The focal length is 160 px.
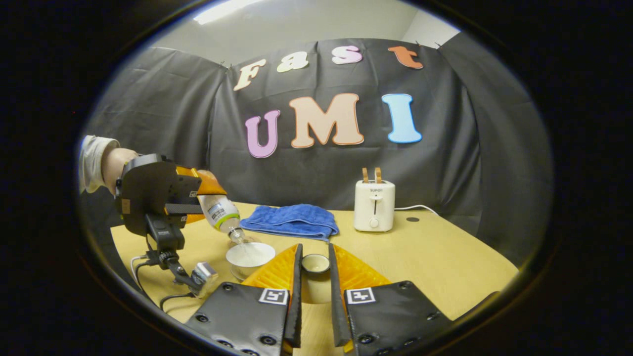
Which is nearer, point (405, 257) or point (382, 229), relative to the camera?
point (405, 257)

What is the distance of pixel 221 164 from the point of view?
1026mm

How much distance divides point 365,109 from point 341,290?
823 mm

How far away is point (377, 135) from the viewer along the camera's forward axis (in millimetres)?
689

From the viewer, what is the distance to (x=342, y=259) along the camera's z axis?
111 millimetres

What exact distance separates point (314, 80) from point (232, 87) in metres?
0.82

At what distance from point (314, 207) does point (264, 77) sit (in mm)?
1142

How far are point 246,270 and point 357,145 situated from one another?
0.71m

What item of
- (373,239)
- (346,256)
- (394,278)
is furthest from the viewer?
(373,239)

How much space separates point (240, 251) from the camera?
23.1cm

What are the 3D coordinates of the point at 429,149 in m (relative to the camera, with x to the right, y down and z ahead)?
(0.507, -0.168, 0.567)

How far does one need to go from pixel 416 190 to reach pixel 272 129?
2.832 feet

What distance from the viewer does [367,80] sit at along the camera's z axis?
67.2 centimetres

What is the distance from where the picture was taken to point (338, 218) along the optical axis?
627mm

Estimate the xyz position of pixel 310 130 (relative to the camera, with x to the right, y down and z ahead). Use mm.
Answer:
(-40, -309, 800)

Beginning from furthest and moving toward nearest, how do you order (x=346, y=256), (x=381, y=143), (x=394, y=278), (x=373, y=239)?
(x=381, y=143), (x=373, y=239), (x=394, y=278), (x=346, y=256)

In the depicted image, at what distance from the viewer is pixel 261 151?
901 mm

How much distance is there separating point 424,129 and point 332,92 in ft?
1.76

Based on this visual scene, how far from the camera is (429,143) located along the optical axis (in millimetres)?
564

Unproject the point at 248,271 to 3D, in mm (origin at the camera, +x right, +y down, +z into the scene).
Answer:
(-109, 159, 192)

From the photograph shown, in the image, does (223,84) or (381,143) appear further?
(223,84)

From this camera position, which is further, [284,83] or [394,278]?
[284,83]

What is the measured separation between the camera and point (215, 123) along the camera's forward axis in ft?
3.30
